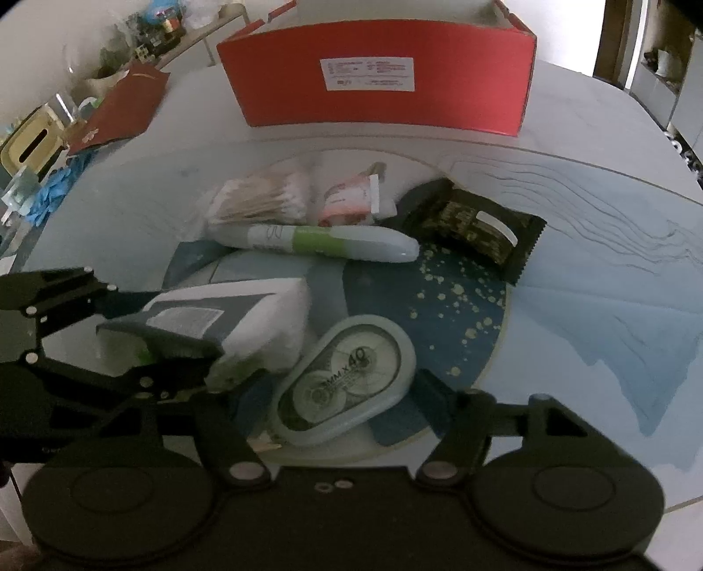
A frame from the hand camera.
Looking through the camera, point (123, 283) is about 23.7 cm away.
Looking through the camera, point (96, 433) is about 6.1 cm away.
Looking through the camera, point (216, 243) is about 23.6 cm away.
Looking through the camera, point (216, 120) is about 34.6 cm away.
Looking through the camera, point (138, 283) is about 23.3 cm away.
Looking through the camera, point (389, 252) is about 18.9 cm away.
